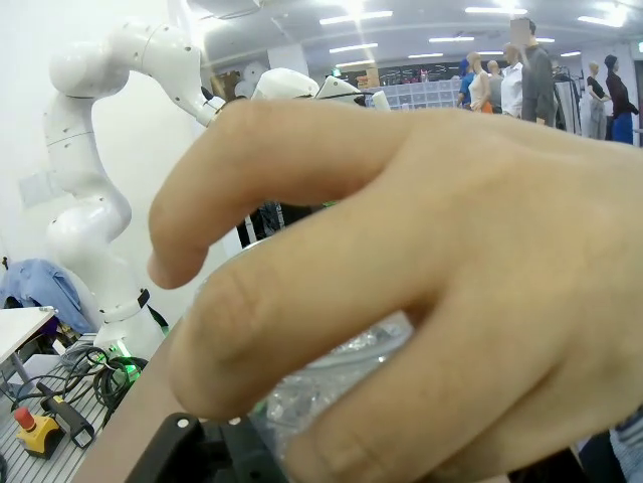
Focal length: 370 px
please estimate depth for the spot at (508, 110)
Give it in meters. Number only. 2.96
What's the camera depth reading for the spot at (77, 263) (meters)? Number only. 0.62
What margin of depth does the spot at (359, 49) have over the spot at (517, 77) (meters)? Number only. 2.29
